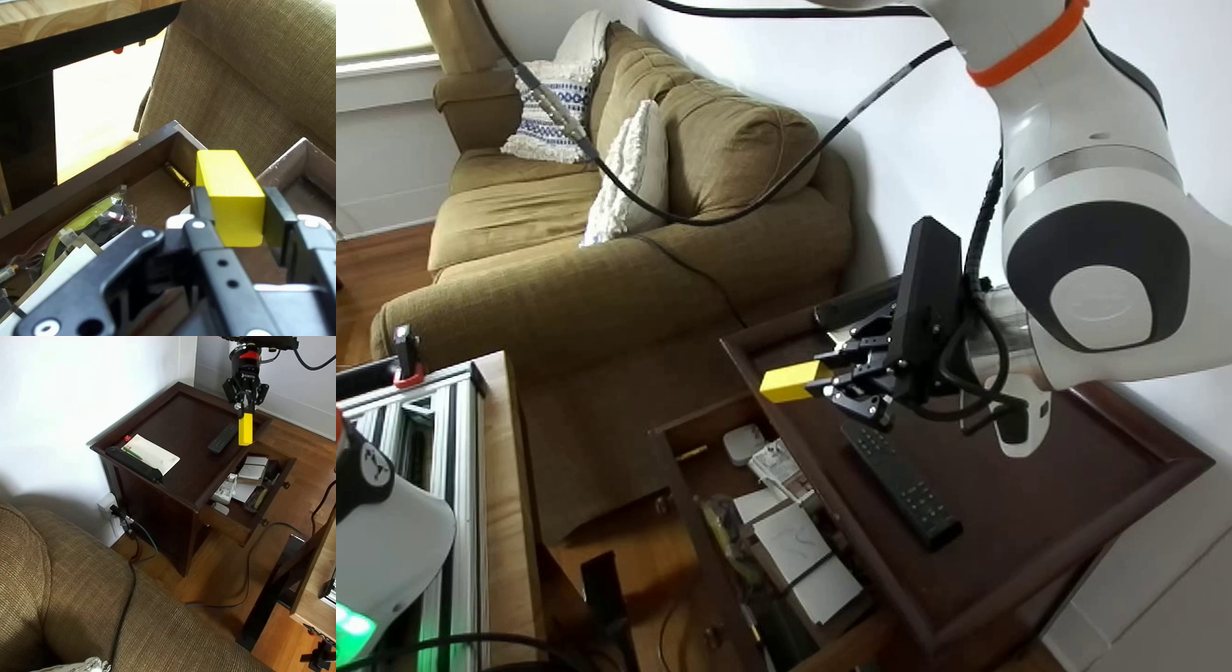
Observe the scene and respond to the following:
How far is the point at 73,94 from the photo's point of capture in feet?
4.370

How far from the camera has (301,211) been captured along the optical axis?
387 millimetres

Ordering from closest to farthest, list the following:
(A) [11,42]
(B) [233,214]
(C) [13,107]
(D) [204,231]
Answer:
(D) [204,231]
(B) [233,214]
(A) [11,42]
(C) [13,107]

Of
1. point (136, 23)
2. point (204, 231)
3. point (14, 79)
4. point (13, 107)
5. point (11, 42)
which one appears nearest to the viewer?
point (204, 231)

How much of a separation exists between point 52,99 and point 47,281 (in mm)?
294

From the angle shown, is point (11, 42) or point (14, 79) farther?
point (14, 79)

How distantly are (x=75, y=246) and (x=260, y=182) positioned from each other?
8.06 inches

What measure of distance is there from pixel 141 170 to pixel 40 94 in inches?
7.31

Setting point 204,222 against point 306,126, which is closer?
point 204,222

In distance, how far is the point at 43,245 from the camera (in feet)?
1.239

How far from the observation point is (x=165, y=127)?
46.5cm

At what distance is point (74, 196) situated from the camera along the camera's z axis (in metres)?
0.378

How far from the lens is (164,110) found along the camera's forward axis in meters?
1.001

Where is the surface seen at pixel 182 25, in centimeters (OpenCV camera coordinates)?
(3.2, -31.8, 76.5)

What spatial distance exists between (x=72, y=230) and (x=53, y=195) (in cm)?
5.0

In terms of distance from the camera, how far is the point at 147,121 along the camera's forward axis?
1083 mm

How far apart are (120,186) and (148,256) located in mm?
335

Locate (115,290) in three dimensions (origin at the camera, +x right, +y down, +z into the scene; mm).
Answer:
(-15, 34, 95)

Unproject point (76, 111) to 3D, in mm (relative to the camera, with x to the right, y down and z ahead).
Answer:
(-343, -212, 1283)

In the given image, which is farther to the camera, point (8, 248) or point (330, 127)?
point (330, 127)

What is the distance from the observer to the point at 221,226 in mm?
159

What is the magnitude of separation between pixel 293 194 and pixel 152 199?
185mm

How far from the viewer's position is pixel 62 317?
0.271 feet
